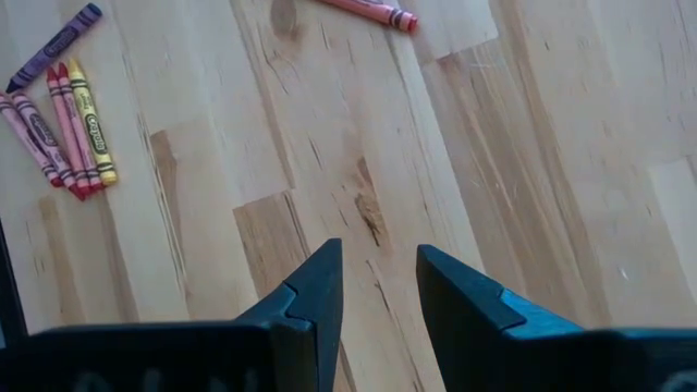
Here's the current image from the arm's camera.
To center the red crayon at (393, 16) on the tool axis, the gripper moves one centimetre right and eight centimetres up.
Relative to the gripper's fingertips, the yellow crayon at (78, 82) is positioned twenty centimetres left, four centimetres up and sixteen centimetres forward.
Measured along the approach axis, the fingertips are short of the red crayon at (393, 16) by twelve centimetres.
